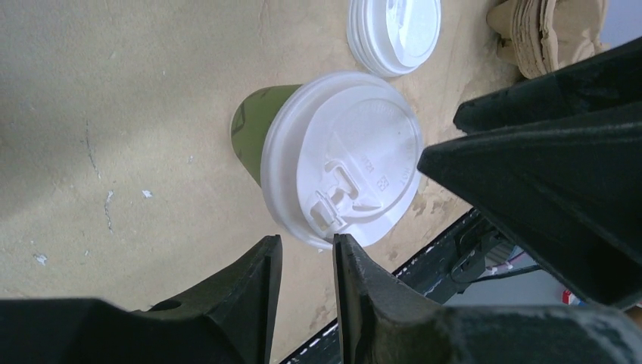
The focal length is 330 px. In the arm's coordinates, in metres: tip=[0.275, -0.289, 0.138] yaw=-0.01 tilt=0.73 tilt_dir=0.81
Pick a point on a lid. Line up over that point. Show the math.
Lid: pixel (341, 155)
Spot straight below the gripper: (307, 238)
Gap right in the image ≈ 0.018 m
Gap up in the image ≈ 0.037 m
Image right, in the arm's axes = (cos(yaw), sin(yaw)) = (cos(-0.01), sin(-0.01)) = (1.000, -0.010)
Image up, in the arm's axes = (-sin(yaw), cos(yaw)) = (0.010, 1.000)
Move = gap right * image right + gap up * image up = 0.018 * (1.000, -0.010) + 0.037 * (0.010, 1.000) = (0.018, 0.037) m
Goal = tip + move = (0.275, -0.289) + (0.018, 0.037) = (0.293, -0.252) m
Length of the move = sqrt(0.018^2 + 0.037^2) = 0.041 m
Lined up before the move (within 0.02 m)? 0.041 >= 0.02, so no
